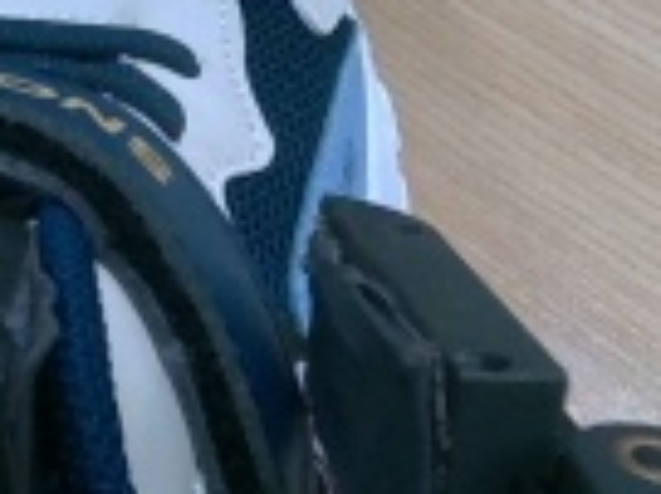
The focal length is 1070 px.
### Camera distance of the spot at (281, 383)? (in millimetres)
96

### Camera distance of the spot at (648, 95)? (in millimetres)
208

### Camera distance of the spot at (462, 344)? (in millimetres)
79

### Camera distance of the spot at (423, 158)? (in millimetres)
201

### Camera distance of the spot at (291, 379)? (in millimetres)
98

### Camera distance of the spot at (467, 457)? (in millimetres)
76

